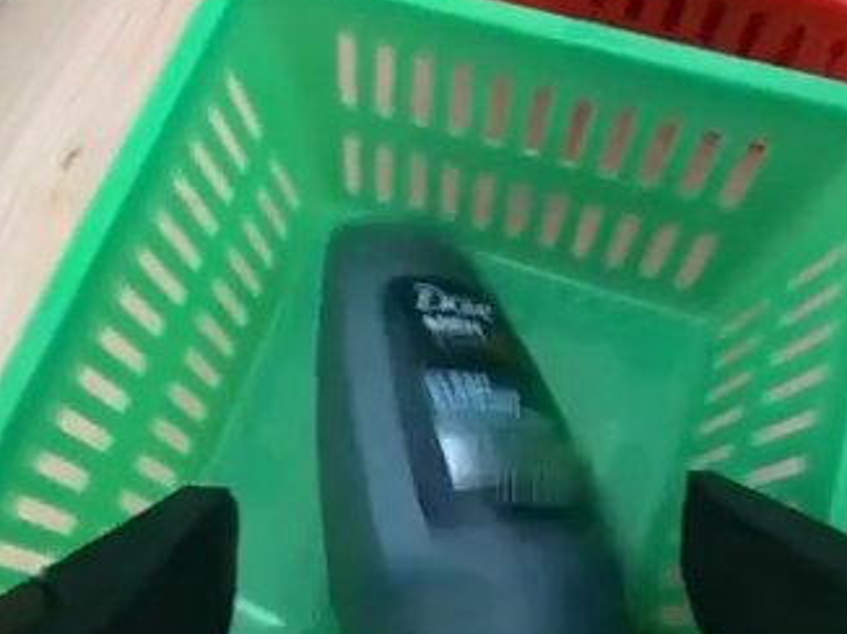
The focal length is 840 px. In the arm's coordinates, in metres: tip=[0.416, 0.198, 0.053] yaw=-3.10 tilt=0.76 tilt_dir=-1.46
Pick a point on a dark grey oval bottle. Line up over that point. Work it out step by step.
Dark grey oval bottle: at (437, 385)
Spot straight below the gripper: (455, 507)
Gap right in the image: about -0.002 m
Gap up in the image: about 0.019 m
Image right, in the arm's axes = (cos(yaw), sin(yaw)) = (cos(-3.10), sin(-3.10)) = (-0.999, -0.042)
Image up, in the arm's axes = (-sin(yaw), cos(yaw)) = (0.042, -0.999)
Move = gap right * image right + gap up * image up = -0.002 * (-0.999, -0.042) + 0.019 * (0.042, -0.999) = (0.003, -0.019) m
New position = tip + move = (0.416, 0.198) + (0.003, -0.019) = (0.419, 0.179) m
Length of the move = sqrt(0.003^2 + (-0.019)^2) = 0.019 m
Already lined up (within 0.02 m)? 0.019 < 0.02, so yes
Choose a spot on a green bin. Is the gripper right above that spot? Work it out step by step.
Green bin: at (190, 268)
Spot straight below the gripper: (455, 507)
Gap right in the image: about -0.044 m
Gap up in the image: about 0.046 m
Image right, in the arm's axes = (cos(yaw), sin(yaw)) = (cos(-3.10), sin(-3.10)) = (-0.999, -0.042)
Image up, in the arm's axes = (-sin(yaw), cos(yaw)) = (0.042, -0.999)
Move = gap right * image right + gap up * image up = -0.044 * (-0.999, -0.042) + 0.046 * (0.042, -0.999) = (0.046, -0.044) m
New position = tip + move = (0.416, 0.198) + (0.046, -0.044) = (0.462, 0.154) m
Length of the move = sqrt(0.046^2 + (-0.044)^2) = 0.064 m
Lined up (within 0.02 m)? 0.064 >= 0.02, so no
